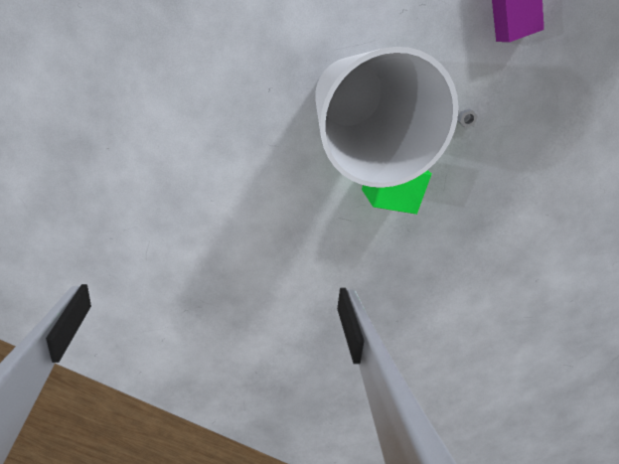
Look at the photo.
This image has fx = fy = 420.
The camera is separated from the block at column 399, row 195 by 0.352 meters.
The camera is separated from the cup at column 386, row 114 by 0.340 meters.
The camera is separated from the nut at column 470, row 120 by 0.375 meters.
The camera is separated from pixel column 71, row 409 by 1.506 meters.
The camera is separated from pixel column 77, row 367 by 0.444 meters.
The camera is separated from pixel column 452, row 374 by 0.509 meters.
